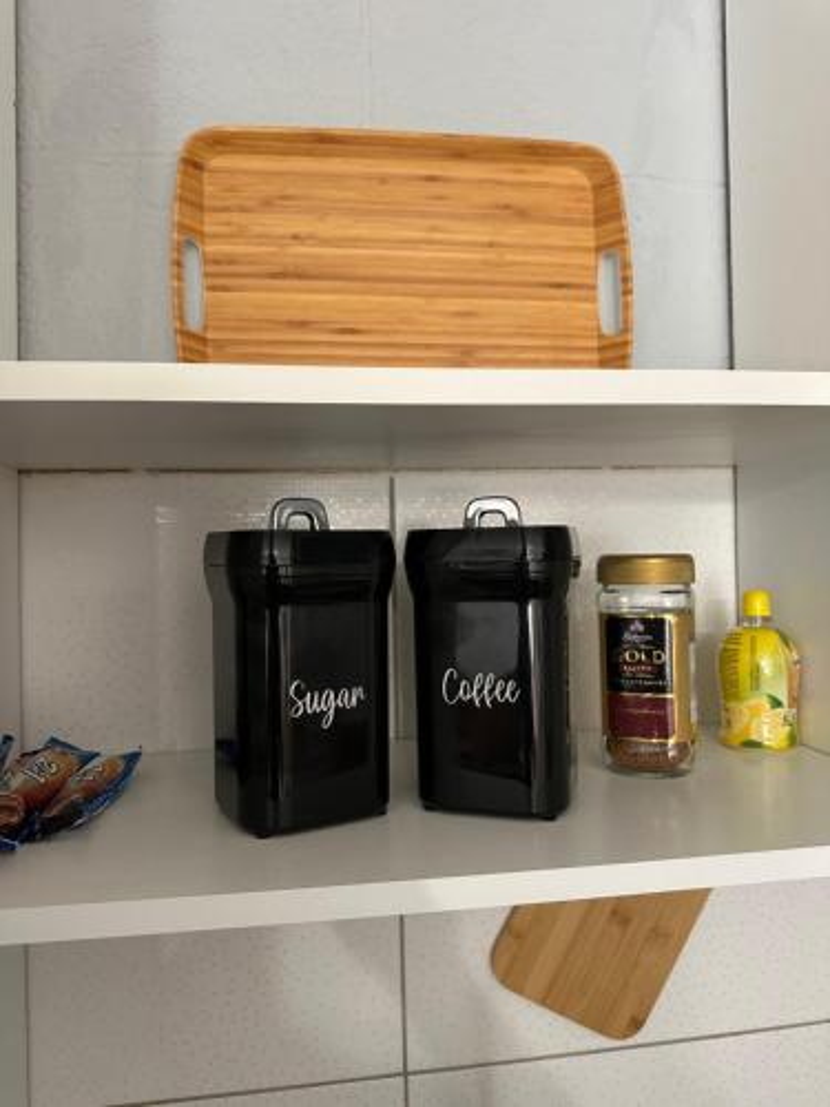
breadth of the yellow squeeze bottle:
6.0cm.
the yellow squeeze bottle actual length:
12.3cm.
